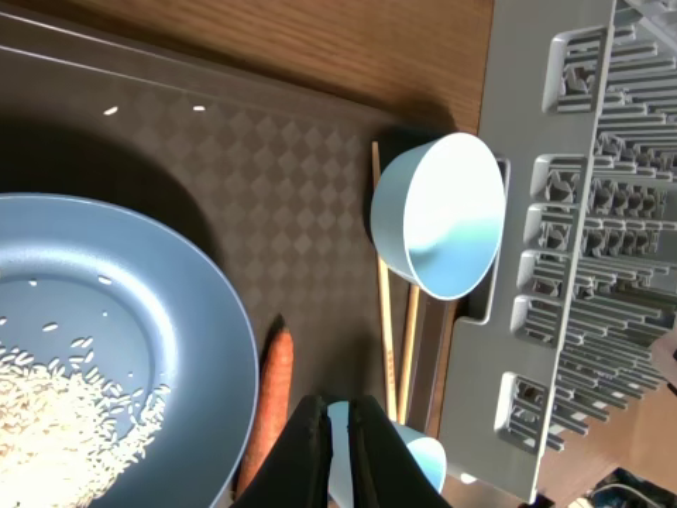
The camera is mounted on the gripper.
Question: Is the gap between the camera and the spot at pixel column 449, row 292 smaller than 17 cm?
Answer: no

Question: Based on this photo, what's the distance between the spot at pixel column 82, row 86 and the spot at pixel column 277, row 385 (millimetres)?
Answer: 202 mm

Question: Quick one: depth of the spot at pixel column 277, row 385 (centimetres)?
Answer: 29.9 cm

